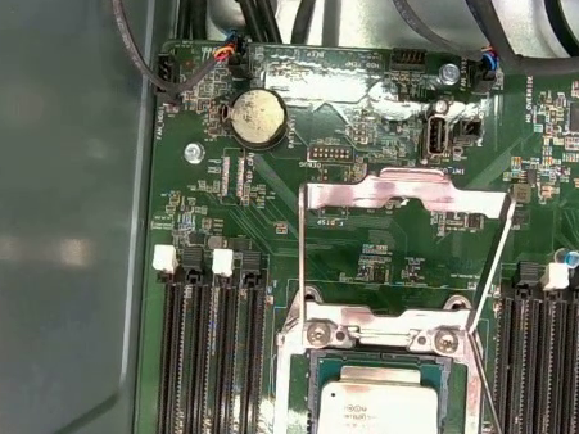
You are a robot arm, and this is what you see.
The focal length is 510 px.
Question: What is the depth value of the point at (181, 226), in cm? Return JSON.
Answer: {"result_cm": 19.6}

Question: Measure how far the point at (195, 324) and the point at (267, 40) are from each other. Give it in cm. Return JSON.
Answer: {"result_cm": 11.6}

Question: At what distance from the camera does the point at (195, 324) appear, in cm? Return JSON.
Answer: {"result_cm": 18.7}

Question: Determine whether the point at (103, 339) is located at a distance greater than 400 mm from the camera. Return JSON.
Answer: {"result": false}

